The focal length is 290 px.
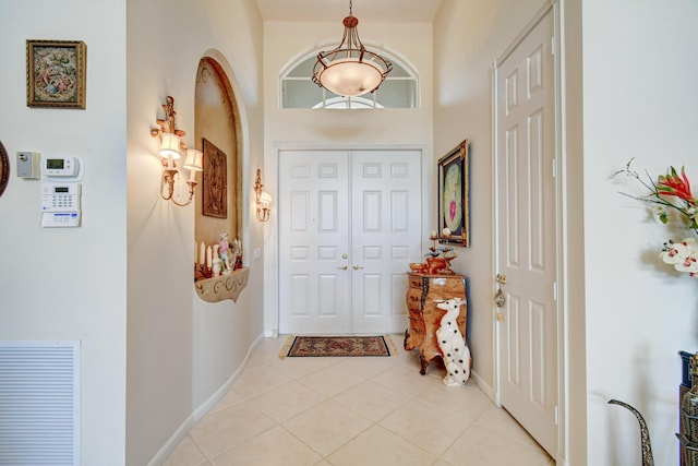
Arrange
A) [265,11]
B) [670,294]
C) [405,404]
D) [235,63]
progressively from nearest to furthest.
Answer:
[670,294]
[405,404]
[235,63]
[265,11]

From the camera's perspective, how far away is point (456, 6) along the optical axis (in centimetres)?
299

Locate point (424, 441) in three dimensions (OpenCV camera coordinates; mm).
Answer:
(476, 1307, 1822)

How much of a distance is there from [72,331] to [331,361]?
2156 millimetres

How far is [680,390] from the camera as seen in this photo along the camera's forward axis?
1.29 meters

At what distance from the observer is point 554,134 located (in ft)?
5.26

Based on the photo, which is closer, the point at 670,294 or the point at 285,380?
the point at 670,294

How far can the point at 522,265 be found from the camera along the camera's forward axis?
1919 millimetres

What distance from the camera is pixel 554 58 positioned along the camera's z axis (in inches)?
62.3

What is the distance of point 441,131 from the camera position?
11.5ft

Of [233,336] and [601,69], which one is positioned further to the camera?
[233,336]

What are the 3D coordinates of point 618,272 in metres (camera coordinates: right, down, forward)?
(1.30, 0.19, 1.40)

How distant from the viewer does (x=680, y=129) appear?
141 centimetres

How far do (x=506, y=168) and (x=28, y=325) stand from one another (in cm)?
293

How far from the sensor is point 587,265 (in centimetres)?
140

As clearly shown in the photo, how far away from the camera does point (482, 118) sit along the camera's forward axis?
2445 millimetres

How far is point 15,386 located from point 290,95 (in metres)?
3.66

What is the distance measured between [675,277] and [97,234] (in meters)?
2.80

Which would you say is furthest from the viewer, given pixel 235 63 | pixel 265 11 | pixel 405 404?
pixel 265 11

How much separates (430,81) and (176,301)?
383cm

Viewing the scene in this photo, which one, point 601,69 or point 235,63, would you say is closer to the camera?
point 601,69

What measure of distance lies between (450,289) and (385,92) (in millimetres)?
2752

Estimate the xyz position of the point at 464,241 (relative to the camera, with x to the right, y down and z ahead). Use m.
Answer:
(1.10, 0.08, 2.77)
